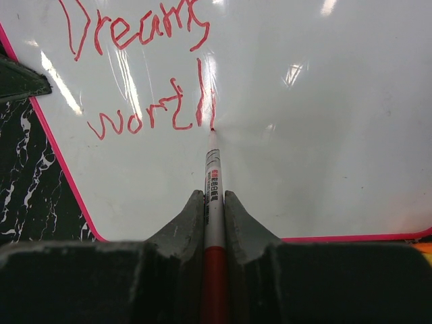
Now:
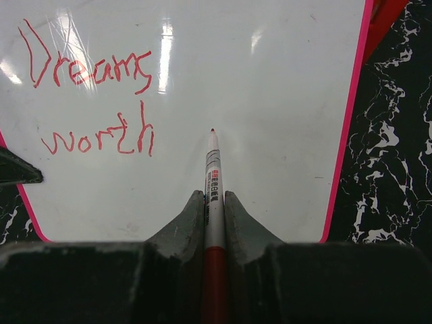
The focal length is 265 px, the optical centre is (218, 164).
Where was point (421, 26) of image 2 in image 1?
out of view
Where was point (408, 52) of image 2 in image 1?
out of view
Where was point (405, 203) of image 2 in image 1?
out of view
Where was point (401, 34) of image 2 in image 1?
out of view
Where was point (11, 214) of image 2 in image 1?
[8, 190]
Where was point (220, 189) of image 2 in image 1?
on the gripper
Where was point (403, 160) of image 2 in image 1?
out of view
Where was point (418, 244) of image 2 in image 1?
out of view
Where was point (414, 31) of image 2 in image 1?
out of view
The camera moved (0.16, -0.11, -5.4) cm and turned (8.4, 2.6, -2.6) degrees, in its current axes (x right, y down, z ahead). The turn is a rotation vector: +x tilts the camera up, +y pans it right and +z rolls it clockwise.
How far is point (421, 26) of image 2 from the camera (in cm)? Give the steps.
Match in image 1: out of view, so can't triangulate
Depth ≈ 42.3 cm
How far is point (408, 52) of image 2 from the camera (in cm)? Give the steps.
Match in image 1: out of view, so can't triangulate
Depth ≈ 40.9 cm
